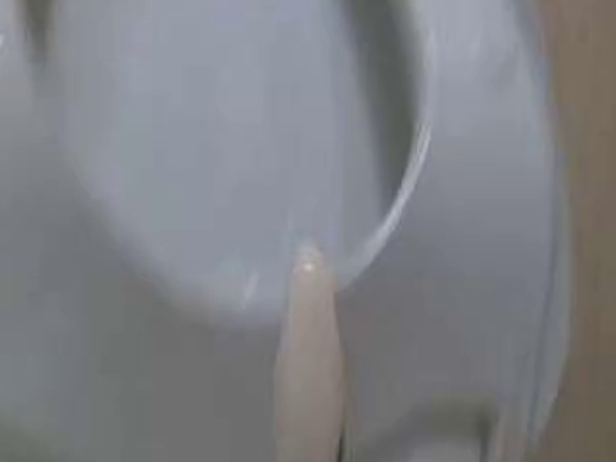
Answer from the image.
between the surface at x=583, y=69 and the surface at x=188, y=445 which is further from camera Answer: the surface at x=583, y=69
Determine whether the surface at x=515, y=461 is positioned at a distance of less than 82cm from the camera. Answer: yes
Let me check the distance from the surface at x=615, y=207 to the surface at x=188, y=445. In cm, please. Round it. Answer: approx. 56cm
Work out how far the surface at x=486, y=252 is from the camera's viewpoint. In cm, please. Round it. Answer: approx. 36cm
Okay, the surface at x=486, y=193 versus the surface at x=615, y=207: which one's closer to the camera? Answer: the surface at x=486, y=193
What is the depth value of the surface at x=190, y=369 (cm)? Round it. Answer: approx. 29cm
Length of the straight line joining the surface at x=190, y=369 and the surface at x=515, y=461 (cm)? Round it. Answer: approx. 20cm
